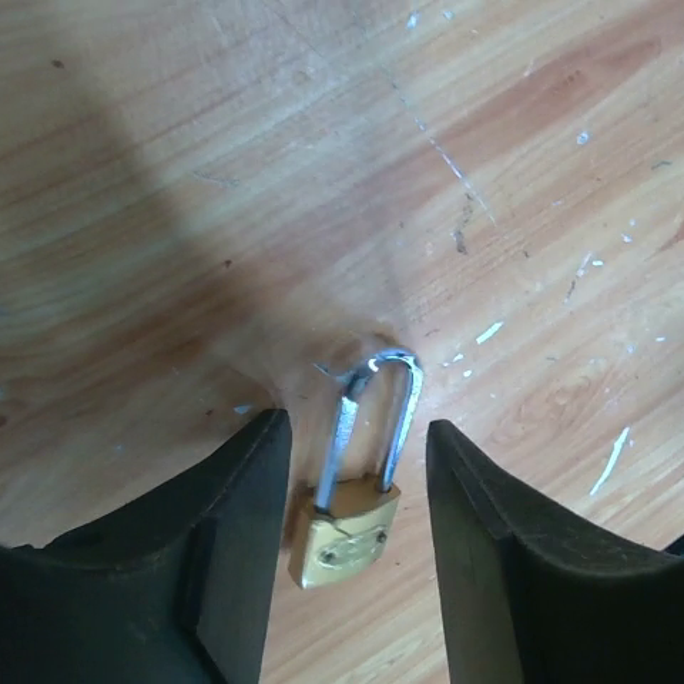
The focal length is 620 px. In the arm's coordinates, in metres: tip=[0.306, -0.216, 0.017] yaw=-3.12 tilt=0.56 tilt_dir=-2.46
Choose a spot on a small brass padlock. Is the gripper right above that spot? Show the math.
Small brass padlock: at (344, 519)
Where the gripper would land: (335, 405)
Gap right in the image: about -0.001 m
Gap up in the image: about -0.033 m
Image right, in the arm's axes = (cos(yaw), sin(yaw)) = (cos(-3.12), sin(-3.12)) = (-1.000, -0.022)
Image up, in the arm's axes = (-sin(yaw), cos(yaw)) = (0.022, -1.000)
Move = gap right * image right + gap up * image up = -0.001 * (-1.000, -0.022) + (-0.033) * (0.022, -1.000) = (0.000, 0.033) m
Target = tip + move = (0.306, -0.216) + (0.000, 0.033) = (0.306, -0.183) m
Distance to move = sqrt(0.000^2 + 0.033^2) = 0.033 m
Lined up (within 0.02 m)? 0.033 >= 0.02, so no
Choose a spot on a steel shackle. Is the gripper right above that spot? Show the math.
Steel shackle: at (394, 355)
Where the gripper would land: (335, 405)
Gap right in the image: about 0.016 m
Gap up in the image: about 0.011 m
Image right, in the arm's axes = (cos(yaw), sin(yaw)) = (cos(-3.12), sin(-3.12)) = (-1.000, -0.022)
Image up, in the arm's axes = (-sin(yaw), cos(yaw)) = (0.022, -1.000)
Move = gap right * image right + gap up * image up = 0.016 * (-1.000, -0.022) + 0.011 * (0.022, -1.000) = (-0.016, -0.011) m
Target = tip + move = (0.306, -0.216) + (-0.016, -0.011) = (0.290, -0.227) m
Distance to move = sqrt((-0.016)^2 + (-0.011)^2) = 0.019 m
Lined up (within 0.02 m)? 0.019 < 0.02, so yes
